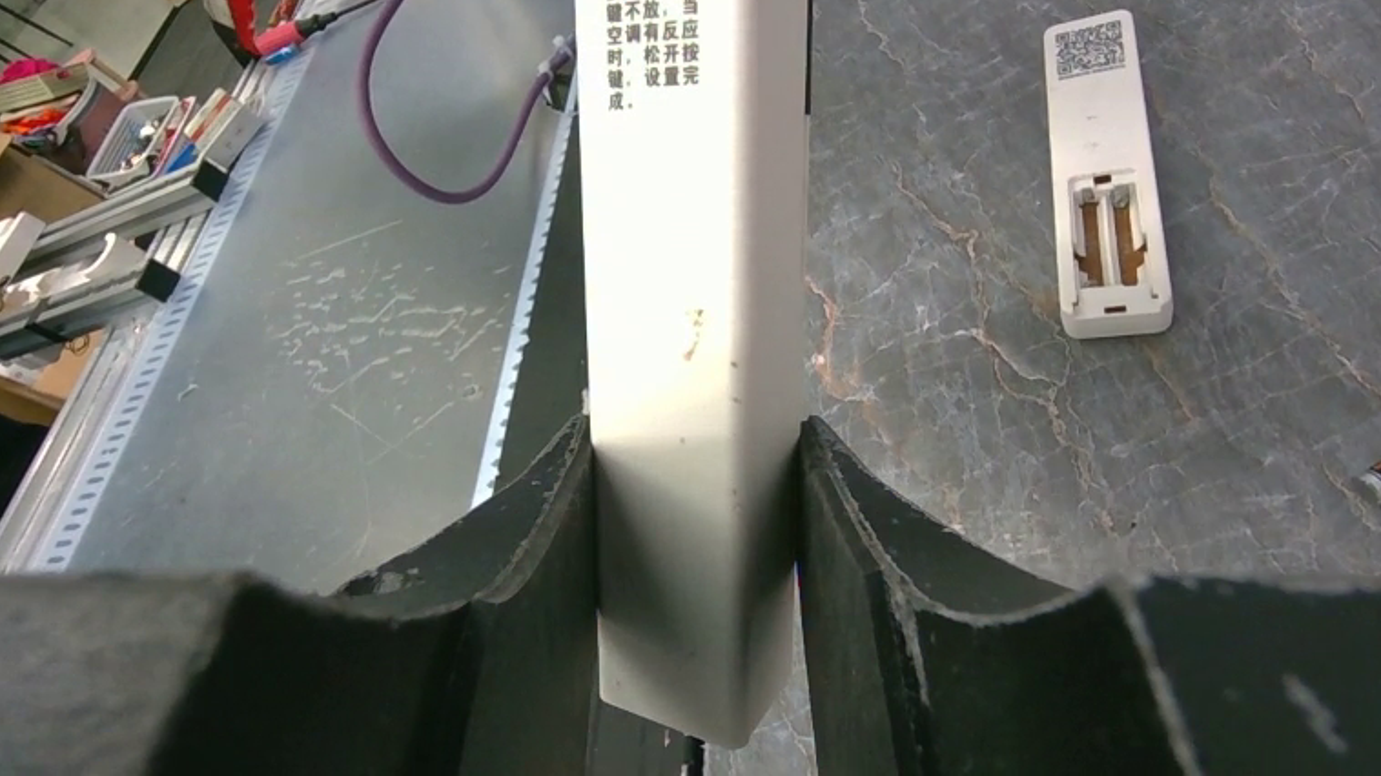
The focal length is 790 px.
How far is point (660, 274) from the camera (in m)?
0.11
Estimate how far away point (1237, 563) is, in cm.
23.5
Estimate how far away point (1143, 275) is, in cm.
27.8
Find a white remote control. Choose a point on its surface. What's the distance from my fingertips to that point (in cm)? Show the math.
Where the fingertips would meet: pixel (701, 430), depth ≈ 15.0 cm
White remote control: pixel (698, 230), depth ≈ 11.0 cm
Ahead = object depth − fingertip depth = 11.0 − 15.0 = -4.0 cm
Right of the fingertips ≈ 0.0 cm
Down from the fingertips ≈ -3.2 cm
Distance = √(ahead² + right² + down²) = √((-4.0)² + 0.0² + (-3.2)²) = 5.1 cm
